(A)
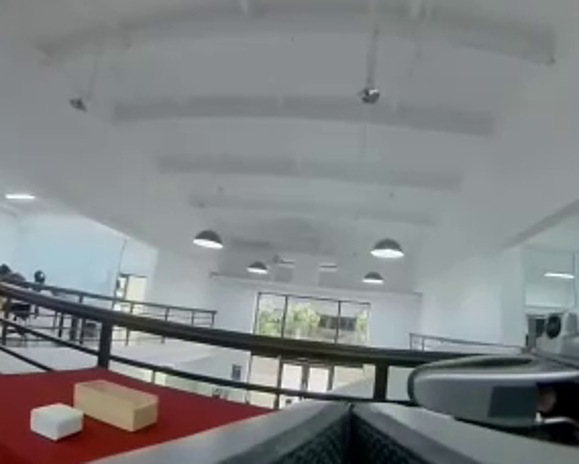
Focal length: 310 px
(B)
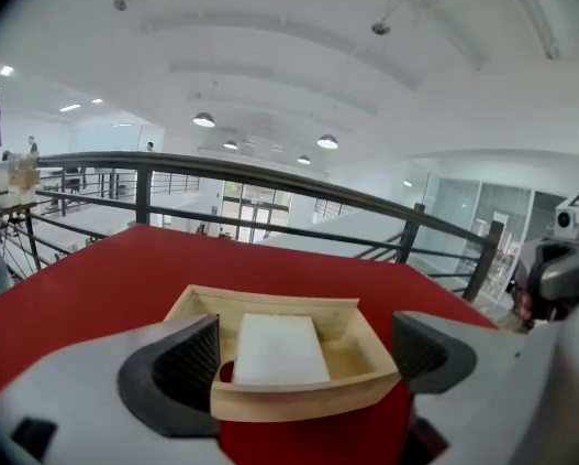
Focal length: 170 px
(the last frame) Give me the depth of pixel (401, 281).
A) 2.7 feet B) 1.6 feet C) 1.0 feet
B
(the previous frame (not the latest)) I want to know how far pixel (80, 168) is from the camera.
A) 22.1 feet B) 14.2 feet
B
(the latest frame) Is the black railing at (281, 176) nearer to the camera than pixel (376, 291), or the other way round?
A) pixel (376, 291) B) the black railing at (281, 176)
A
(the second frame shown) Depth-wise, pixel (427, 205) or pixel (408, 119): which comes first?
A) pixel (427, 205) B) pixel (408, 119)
B
